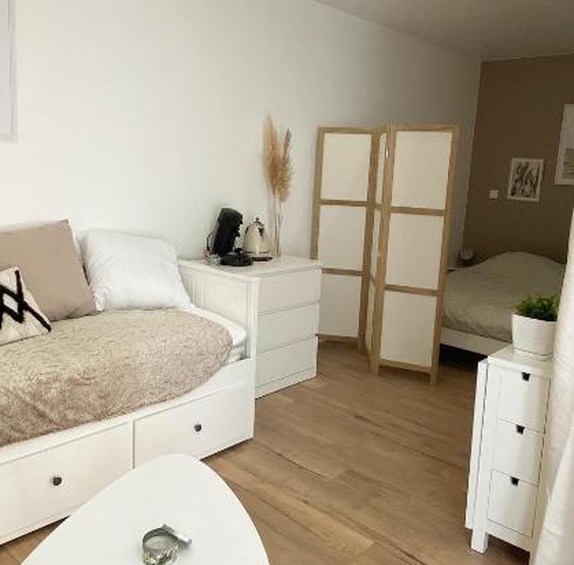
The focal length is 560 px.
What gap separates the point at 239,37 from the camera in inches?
128

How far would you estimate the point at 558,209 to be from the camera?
4861mm

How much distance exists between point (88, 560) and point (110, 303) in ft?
4.83

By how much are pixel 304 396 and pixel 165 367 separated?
1230mm

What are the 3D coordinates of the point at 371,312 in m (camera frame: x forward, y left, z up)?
(3.73, -0.57, -0.19)

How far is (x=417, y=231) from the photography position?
3.46 metres

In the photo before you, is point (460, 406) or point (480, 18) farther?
point (480, 18)

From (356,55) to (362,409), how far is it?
254cm

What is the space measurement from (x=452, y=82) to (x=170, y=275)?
349 centimetres

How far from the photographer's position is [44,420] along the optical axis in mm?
1850

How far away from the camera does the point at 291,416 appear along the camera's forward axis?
2934 millimetres

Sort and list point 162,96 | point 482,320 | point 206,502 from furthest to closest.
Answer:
point 482,320 > point 162,96 > point 206,502

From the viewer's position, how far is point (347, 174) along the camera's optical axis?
381cm

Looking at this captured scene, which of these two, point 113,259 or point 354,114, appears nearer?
point 113,259

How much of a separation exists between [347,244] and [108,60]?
194 cm

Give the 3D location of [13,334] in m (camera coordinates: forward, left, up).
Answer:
(2.06, 1.01, -0.19)

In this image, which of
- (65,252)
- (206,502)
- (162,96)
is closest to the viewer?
(206,502)

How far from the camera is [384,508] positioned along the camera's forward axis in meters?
2.17

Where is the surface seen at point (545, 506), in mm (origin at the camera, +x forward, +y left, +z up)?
(1614, -735, -635)

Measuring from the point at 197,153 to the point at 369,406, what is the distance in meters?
1.72

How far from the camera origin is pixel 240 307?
2.66 meters

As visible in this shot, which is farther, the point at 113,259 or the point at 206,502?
the point at 113,259

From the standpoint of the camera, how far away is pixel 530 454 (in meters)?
1.80
